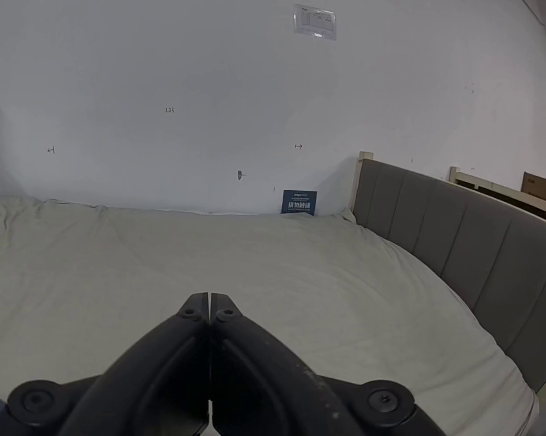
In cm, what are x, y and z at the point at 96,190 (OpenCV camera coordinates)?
(-85.2, -12.0, 100.2)

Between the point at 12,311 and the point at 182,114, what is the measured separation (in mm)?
988

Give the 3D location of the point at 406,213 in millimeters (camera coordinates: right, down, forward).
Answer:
(496, -4, 856)

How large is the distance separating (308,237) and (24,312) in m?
0.926

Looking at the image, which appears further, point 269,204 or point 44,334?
point 269,204

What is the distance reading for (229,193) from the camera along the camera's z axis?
1174mm

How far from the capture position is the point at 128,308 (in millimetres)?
459

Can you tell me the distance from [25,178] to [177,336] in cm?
152.2

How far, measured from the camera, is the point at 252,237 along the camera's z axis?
0.914 metres

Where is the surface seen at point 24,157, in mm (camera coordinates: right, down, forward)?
(-1291, -289, 833)

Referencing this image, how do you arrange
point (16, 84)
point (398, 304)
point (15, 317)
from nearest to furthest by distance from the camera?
point (15, 317) → point (398, 304) → point (16, 84)

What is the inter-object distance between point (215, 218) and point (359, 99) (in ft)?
3.078

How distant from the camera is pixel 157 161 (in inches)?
40.85

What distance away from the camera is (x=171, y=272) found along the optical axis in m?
0.622

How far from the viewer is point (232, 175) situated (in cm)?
114.8

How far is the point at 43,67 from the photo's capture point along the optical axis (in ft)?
2.310

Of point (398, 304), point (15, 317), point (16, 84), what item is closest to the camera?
point (15, 317)

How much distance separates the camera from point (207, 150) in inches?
42.49

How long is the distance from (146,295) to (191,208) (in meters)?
0.687

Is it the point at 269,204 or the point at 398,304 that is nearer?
the point at 398,304

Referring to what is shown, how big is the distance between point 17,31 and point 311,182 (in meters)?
1.859

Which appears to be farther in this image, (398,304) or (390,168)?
(390,168)

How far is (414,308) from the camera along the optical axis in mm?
580
